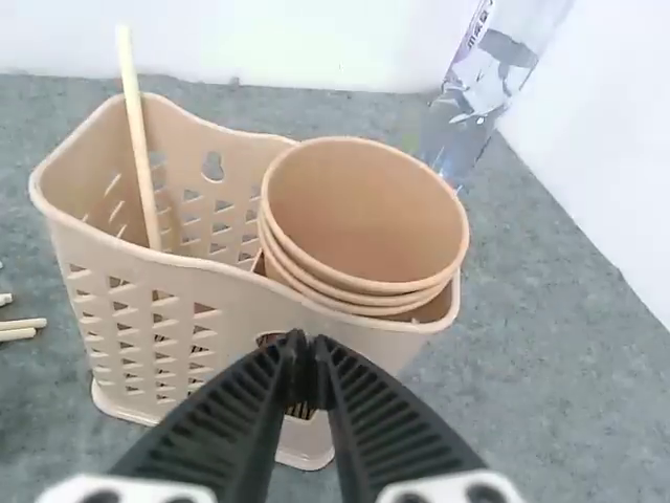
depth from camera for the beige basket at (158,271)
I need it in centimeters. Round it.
17 centimeters
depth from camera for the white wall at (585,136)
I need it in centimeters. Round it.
53 centimeters
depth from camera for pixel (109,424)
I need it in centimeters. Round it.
26 centimeters
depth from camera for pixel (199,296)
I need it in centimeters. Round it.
18 centimeters
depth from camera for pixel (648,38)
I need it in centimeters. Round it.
46 centimeters
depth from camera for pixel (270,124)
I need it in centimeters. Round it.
47 centimeters
